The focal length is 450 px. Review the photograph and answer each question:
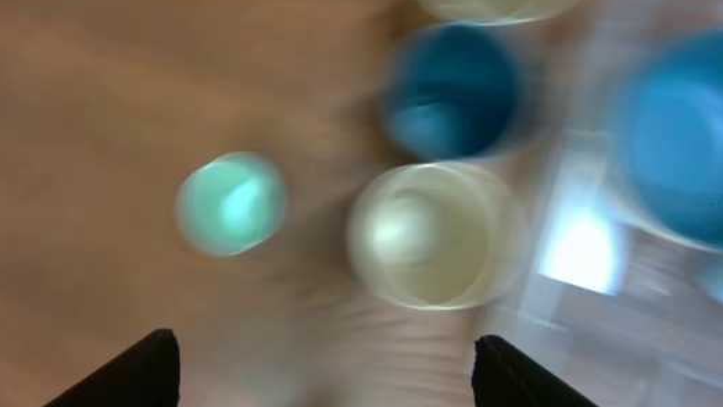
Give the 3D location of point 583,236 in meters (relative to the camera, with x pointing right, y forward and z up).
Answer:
(0.217, 0.457, -0.032)

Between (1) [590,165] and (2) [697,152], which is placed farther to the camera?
(1) [590,165]

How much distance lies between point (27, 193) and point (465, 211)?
1.509 feet

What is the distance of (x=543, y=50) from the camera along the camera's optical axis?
0.47 metres

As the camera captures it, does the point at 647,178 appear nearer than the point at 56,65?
Yes

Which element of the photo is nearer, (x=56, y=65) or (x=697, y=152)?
(x=697, y=152)

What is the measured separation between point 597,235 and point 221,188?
0.38 metres

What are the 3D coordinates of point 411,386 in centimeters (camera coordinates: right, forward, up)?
(4.8, 44.7, -17.8)

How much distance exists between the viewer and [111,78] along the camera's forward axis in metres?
0.46

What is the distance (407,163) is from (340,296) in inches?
5.89

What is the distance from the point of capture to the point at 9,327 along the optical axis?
17.49 inches

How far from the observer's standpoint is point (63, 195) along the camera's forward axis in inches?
17.86

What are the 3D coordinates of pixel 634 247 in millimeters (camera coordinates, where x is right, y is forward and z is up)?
(266, 457, -43)

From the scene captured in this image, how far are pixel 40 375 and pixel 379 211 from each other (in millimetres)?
386

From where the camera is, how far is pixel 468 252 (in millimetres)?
456

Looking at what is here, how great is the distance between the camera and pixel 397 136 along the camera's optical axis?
0.46 m

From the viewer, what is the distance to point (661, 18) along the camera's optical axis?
0.47 metres

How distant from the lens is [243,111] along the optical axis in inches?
18.21

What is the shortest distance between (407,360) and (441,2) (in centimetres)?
36.8

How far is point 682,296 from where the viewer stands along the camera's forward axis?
456 mm

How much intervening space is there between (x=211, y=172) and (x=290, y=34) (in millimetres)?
169
